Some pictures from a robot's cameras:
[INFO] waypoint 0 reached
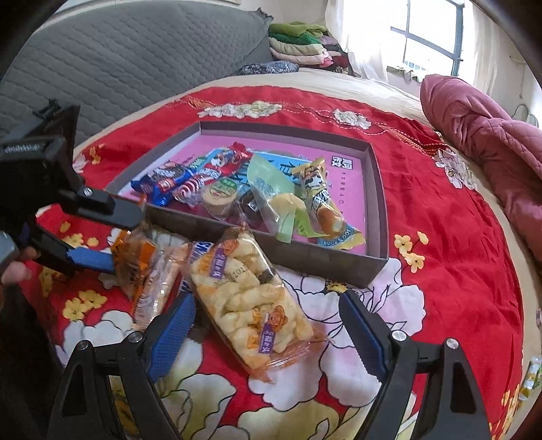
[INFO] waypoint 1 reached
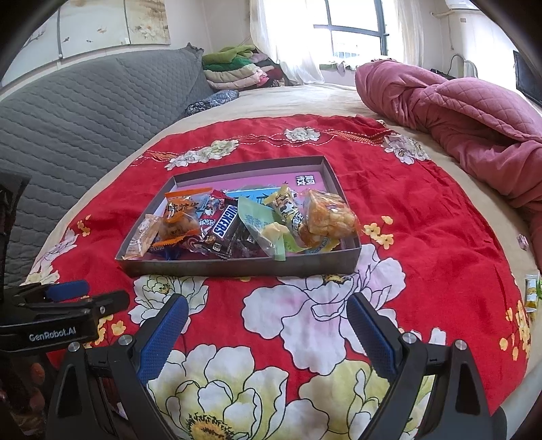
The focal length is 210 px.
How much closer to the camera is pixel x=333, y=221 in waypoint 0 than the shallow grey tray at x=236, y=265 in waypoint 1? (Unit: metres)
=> 0.045
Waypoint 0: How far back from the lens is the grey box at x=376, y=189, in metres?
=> 0.200
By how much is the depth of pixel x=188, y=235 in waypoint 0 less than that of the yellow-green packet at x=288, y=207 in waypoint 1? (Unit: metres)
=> 0.065
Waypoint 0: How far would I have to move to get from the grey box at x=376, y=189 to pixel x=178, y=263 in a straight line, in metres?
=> 0.205
